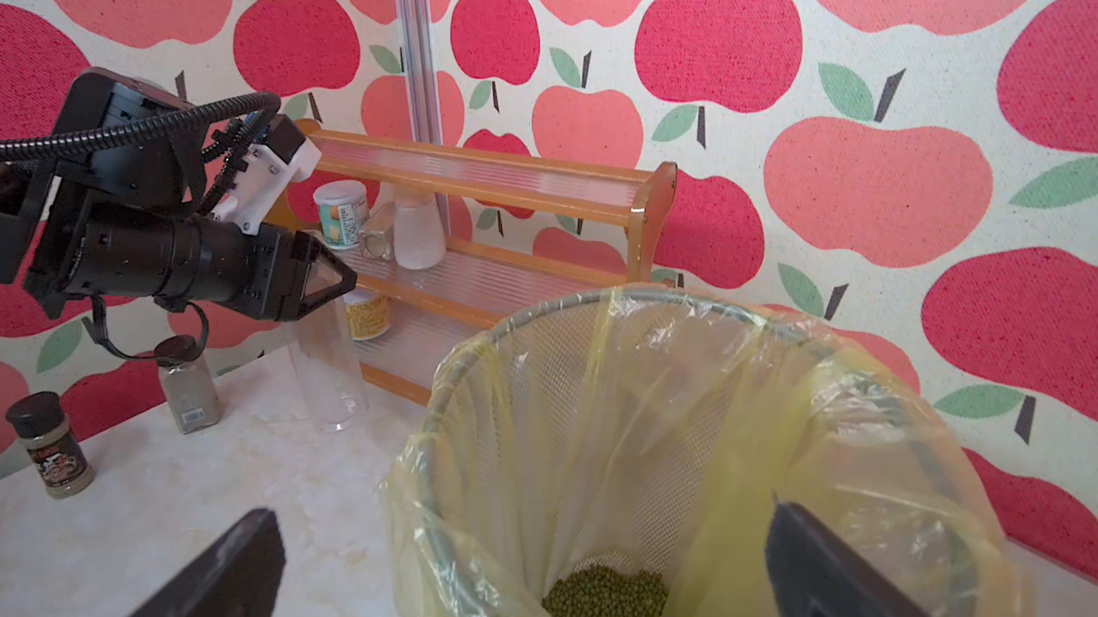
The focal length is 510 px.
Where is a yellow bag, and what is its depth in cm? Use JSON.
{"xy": [628, 423], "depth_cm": 35.1}
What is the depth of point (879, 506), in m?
0.208
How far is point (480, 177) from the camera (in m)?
0.490
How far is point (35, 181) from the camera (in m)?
0.256
